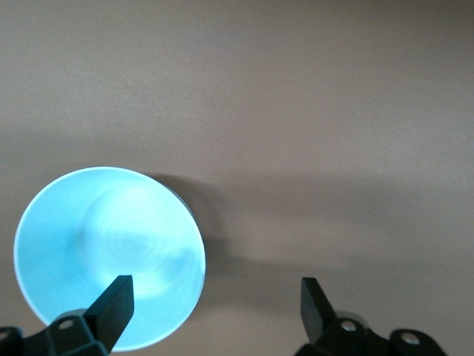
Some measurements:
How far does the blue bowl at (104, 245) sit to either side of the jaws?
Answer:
91 millimeters left
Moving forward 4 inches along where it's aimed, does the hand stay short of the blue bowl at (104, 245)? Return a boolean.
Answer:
false
